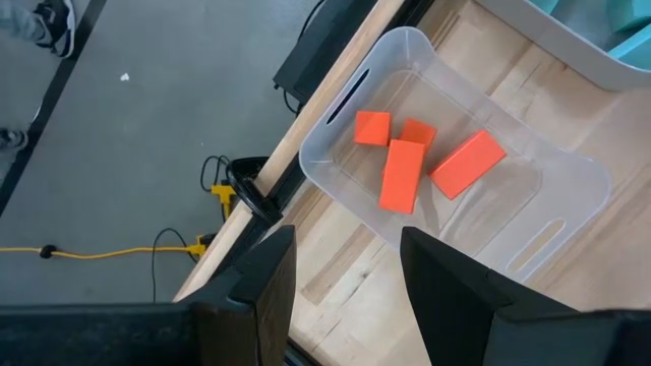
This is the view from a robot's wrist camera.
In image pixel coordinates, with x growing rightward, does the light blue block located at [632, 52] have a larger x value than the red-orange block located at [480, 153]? yes
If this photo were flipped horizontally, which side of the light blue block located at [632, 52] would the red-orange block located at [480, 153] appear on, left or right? right
